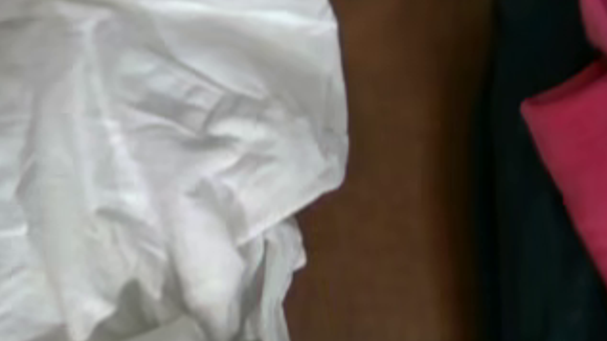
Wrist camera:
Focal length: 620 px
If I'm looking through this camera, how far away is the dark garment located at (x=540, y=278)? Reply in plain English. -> It's about 27.2 cm away.
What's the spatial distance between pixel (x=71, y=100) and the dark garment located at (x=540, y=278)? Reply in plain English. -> It comes to 23.7 cm.
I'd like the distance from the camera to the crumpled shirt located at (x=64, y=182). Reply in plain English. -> It's about 30.8 cm away.
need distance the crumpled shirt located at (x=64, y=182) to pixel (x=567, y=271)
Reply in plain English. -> They're about 23.4 cm apart.
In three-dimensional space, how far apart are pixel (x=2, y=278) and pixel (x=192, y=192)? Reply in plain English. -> The distance is about 11.1 cm.
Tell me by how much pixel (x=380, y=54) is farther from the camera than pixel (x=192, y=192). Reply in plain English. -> It's 5.8 cm deeper.
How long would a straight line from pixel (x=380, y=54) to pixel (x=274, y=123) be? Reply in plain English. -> That's roughly 7.9 cm.
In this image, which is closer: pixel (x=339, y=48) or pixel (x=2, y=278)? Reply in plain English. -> Pixel (x=2, y=278) is the nearer one.
